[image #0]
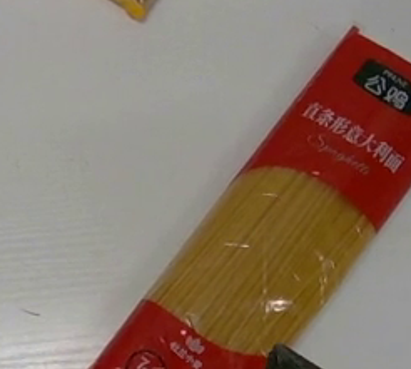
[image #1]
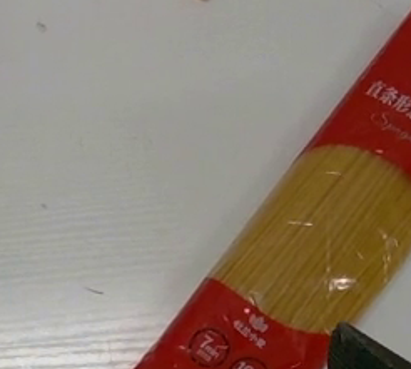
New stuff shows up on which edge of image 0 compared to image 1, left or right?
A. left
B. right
B
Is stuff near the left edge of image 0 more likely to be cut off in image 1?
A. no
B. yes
A
